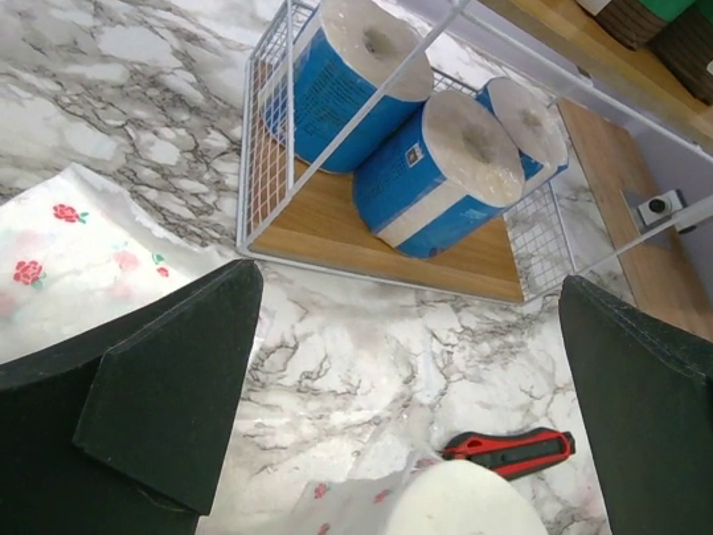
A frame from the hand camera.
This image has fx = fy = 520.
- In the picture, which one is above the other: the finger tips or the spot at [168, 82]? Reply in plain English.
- In the picture, the spot at [168, 82] is above the finger tips.
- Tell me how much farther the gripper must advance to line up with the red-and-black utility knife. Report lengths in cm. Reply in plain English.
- For the fingertips to be even with the red-and-black utility knife, the arm must advance 4.3 centimetres.
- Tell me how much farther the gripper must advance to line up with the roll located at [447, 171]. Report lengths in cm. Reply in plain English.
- For the fingertips to be even with the roll located at [447, 171], the arm must advance 19.3 centimetres.
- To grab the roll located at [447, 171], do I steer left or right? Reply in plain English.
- The side of the gripper that the roll located at [447, 171] is on is the right.
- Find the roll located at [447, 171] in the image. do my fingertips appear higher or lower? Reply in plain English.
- The fingertips are lower in the image.
